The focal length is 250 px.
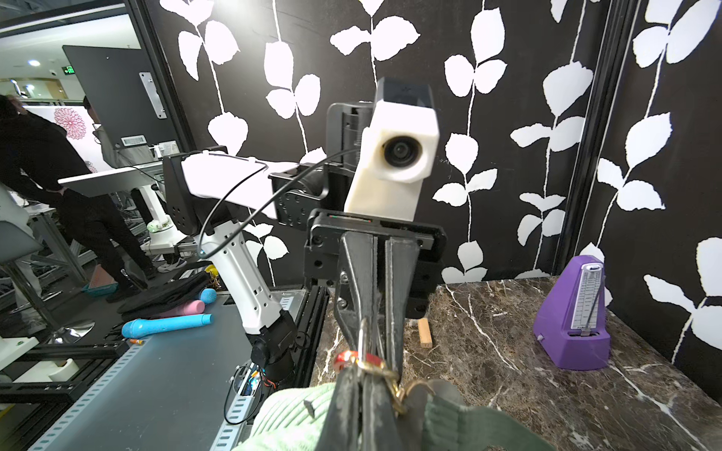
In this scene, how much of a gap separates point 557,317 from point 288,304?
0.65 metres

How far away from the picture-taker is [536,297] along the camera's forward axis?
661mm

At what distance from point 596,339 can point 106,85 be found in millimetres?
1222

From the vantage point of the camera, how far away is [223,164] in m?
0.31

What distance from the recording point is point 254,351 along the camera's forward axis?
48.6 centimetres

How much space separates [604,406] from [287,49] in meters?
0.89

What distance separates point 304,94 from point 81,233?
2.25 meters

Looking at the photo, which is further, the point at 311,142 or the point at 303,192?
the point at 311,142

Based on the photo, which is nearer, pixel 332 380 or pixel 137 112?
pixel 332 380

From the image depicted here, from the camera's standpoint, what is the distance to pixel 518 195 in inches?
26.81

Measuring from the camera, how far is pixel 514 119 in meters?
0.61

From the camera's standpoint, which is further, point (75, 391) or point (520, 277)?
point (520, 277)

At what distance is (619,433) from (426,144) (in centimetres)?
57.2

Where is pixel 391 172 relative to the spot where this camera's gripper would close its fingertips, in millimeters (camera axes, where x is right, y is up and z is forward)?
(16, 78, 30)

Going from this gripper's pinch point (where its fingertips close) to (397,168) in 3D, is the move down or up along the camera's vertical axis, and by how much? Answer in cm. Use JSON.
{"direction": "up", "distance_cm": 8.0}

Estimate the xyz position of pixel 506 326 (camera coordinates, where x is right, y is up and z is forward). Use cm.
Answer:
(35.0, -20.7, 59.4)

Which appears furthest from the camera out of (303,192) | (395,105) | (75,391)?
(75,391)

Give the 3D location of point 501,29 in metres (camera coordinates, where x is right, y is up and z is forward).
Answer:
(0.305, 0.401, 0.536)

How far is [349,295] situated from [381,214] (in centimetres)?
5.2

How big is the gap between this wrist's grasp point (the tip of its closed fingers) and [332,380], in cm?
49.7

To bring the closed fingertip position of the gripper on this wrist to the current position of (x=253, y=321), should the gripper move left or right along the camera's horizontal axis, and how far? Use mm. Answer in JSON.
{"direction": "left", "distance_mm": 193}

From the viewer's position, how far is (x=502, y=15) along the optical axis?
0.53 meters

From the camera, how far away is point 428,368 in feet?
1.73

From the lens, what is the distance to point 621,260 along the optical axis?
0.56 metres

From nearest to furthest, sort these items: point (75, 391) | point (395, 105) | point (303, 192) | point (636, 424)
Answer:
point (395, 105) → point (303, 192) → point (636, 424) → point (75, 391)

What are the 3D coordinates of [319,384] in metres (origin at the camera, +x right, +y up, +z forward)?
(-0.079, -0.295, 0.525)

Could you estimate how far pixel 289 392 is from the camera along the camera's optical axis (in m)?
0.10
